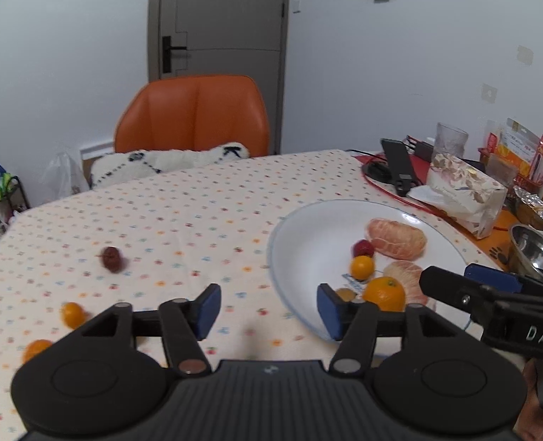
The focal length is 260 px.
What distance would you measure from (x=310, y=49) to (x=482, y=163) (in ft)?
3.926

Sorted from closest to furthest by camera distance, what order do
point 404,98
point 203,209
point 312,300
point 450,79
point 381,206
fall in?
point 312,300, point 381,206, point 203,209, point 450,79, point 404,98

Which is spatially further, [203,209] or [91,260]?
[203,209]

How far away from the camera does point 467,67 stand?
555 millimetres

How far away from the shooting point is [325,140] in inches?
53.74

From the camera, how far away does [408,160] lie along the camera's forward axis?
0.435m

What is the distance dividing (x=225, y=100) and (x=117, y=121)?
3.357 feet

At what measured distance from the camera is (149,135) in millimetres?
698

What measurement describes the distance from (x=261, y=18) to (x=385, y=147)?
146.0 cm

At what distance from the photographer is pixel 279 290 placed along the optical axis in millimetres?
185

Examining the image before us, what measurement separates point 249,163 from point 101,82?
131.7 cm

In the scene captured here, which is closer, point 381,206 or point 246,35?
point 381,206

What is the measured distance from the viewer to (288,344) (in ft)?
0.615

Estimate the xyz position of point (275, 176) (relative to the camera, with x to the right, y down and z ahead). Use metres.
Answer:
(0.007, -0.074, 0.439)

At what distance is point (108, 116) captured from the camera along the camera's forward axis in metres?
1.247

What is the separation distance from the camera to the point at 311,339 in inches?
7.57

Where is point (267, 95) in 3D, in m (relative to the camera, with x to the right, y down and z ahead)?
(-0.028, -0.833, 1.619)

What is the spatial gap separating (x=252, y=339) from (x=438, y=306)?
173 mm

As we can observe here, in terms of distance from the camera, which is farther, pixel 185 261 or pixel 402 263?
pixel 185 261

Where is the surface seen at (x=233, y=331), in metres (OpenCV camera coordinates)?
(-0.030, 0.088, 0.196)

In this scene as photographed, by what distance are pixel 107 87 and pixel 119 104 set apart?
135 mm

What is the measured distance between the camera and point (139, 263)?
251 mm

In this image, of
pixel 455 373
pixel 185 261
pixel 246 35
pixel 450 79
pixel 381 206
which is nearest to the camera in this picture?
pixel 455 373
